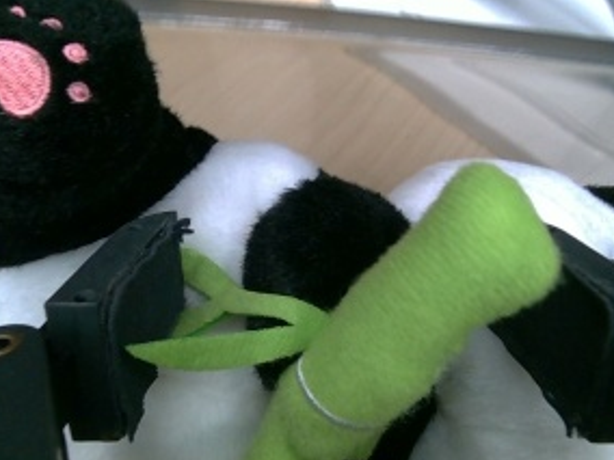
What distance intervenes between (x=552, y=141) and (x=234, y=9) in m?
0.196

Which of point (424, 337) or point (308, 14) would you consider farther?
point (308, 14)

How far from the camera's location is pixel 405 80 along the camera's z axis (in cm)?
26.7

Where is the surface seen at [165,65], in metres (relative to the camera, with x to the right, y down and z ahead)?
(-0.076, -0.089, 0.249)

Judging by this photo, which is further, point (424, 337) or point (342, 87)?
point (342, 87)

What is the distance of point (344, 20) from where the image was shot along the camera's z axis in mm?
276

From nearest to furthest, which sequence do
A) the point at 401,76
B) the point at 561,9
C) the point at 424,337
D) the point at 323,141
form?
the point at 424,337 < the point at 323,141 < the point at 401,76 < the point at 561,9

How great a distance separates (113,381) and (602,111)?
30.7 centimetres

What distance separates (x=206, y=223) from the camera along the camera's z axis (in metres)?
0.127

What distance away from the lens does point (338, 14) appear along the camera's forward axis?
0.277 meters

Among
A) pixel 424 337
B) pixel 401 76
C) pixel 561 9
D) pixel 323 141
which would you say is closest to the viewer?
pixel 424 337

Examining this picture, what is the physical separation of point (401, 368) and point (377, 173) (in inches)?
7.00

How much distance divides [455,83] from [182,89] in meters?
0.153

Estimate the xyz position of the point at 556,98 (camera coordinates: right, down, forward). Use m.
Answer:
(0.147, -0.078, 0.277)

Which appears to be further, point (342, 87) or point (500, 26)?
point (500, 26)

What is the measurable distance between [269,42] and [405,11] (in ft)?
0.283

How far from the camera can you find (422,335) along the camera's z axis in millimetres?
73

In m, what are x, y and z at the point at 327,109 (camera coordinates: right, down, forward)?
(0.011, -0.066, 0.254)

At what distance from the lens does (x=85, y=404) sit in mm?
68

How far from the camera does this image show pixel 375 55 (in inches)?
10.64

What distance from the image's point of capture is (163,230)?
0.092 m

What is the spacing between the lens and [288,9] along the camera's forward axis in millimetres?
274

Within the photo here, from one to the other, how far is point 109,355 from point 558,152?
267 mm
